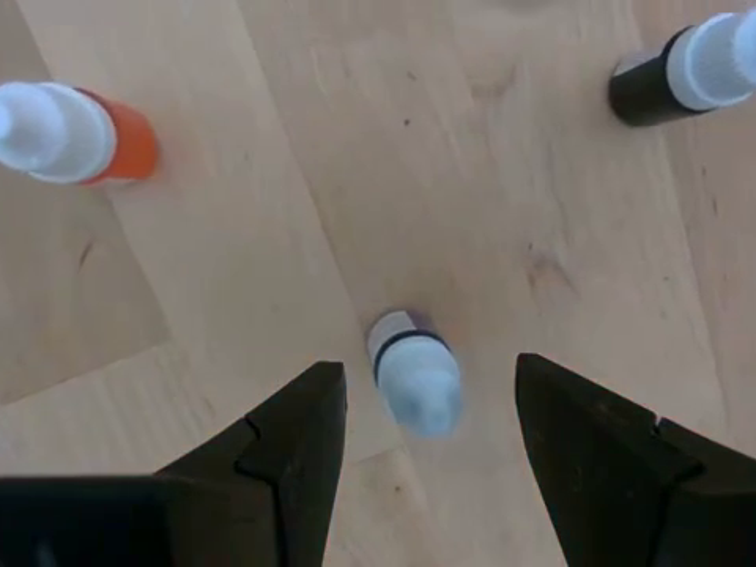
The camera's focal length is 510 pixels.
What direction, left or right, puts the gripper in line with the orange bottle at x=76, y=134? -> Left.
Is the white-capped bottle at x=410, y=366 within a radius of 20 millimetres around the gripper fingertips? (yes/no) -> Yes.
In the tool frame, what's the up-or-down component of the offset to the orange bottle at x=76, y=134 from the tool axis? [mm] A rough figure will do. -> Up: 50 millimetres.
